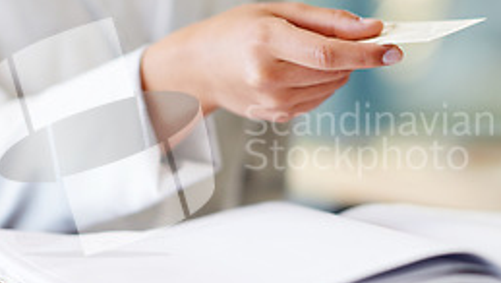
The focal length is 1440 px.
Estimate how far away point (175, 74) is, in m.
0.99
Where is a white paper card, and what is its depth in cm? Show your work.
Position in the image: (420, 31)
Endpoints: (364, 39), (486, 18)
Size in pixels = sqrt((486 - 364)^2 + (39 - 18)^2) = 124 px
Actual size ≈ 7.0 cm
Depth = focal length * actual size / size in pixels = 1440 * 7.0 / 124 = 81.3 cm
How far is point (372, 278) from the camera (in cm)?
73.1
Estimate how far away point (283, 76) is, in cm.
91.6
